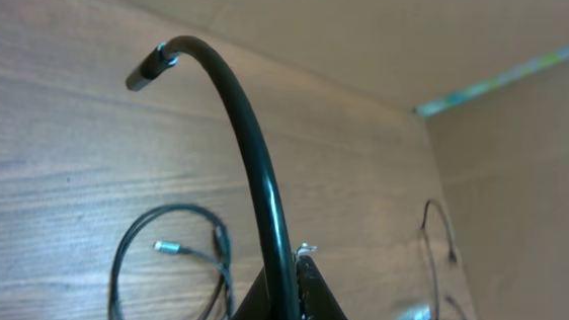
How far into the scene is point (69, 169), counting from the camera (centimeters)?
37.1 centimeters.
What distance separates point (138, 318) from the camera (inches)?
14.6 inches.
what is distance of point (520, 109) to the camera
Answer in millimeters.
827 millimeters.
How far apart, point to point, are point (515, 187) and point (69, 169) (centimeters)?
94.6 centimeters.
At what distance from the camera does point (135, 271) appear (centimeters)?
38.3 centimeters.
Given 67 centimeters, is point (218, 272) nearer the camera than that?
Yes.
